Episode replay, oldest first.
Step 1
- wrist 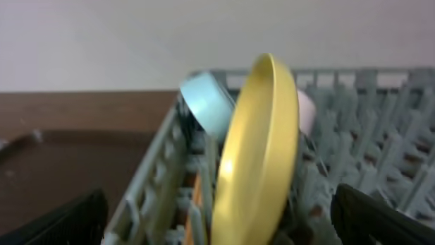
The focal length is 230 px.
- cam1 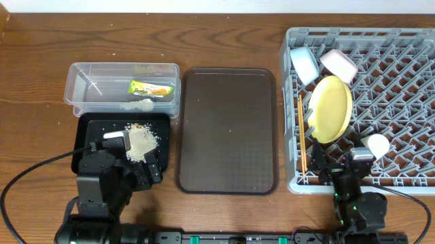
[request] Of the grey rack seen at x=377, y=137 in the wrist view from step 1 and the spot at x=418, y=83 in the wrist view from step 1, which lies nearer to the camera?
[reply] grey rack seen at x=377, y=137 in the wrist view from step 1
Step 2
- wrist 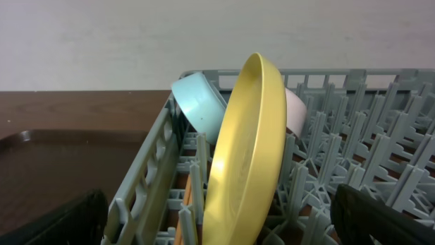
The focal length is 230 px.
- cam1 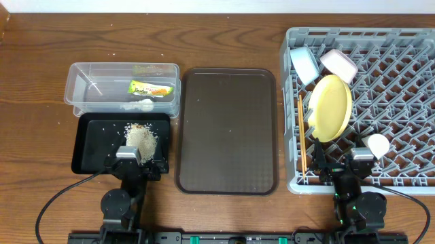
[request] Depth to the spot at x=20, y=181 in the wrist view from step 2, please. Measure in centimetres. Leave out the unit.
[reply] 33.6
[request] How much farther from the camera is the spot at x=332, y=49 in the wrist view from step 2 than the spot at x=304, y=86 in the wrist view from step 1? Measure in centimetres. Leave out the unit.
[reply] 7.6
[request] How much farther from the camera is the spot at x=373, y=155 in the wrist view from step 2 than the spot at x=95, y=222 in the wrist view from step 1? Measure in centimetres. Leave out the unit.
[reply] 19.0
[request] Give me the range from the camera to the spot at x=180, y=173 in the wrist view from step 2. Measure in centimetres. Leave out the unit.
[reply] 34.1
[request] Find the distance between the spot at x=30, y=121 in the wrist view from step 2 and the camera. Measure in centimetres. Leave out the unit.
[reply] 49.4
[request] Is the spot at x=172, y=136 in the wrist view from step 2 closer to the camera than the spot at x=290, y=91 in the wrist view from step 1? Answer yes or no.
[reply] no
